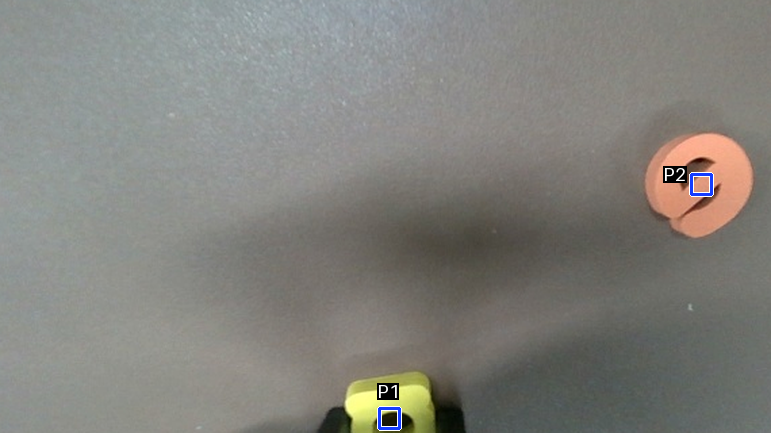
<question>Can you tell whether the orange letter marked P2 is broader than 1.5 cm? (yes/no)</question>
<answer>yes</answer>
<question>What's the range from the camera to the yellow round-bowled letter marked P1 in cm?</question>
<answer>15.7</answer>
